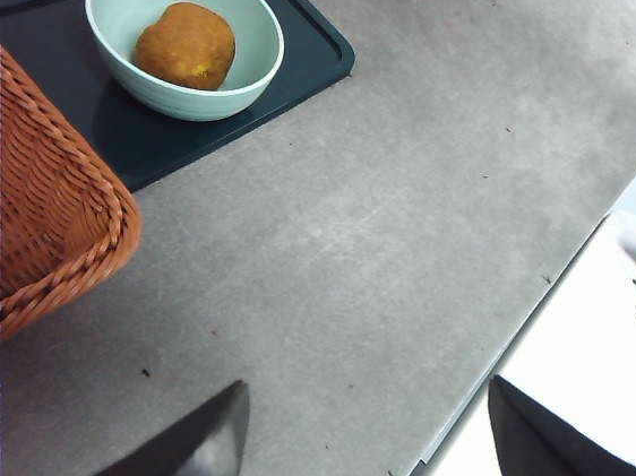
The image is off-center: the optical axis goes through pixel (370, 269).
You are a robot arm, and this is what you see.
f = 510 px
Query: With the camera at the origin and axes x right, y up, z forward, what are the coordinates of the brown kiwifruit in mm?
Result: (-119, 145, 332)
